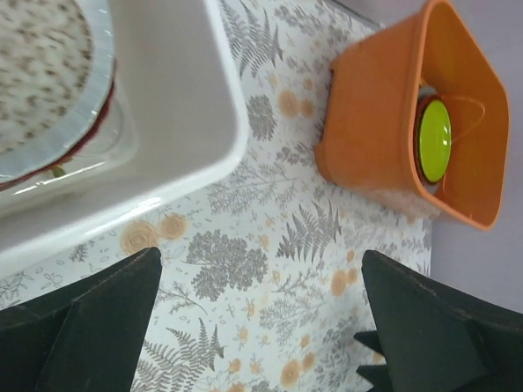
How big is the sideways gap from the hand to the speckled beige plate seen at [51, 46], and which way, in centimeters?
Something like 11.9 centimeters to the left.

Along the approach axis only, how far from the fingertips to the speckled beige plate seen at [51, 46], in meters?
Estimated 0.112 meters.

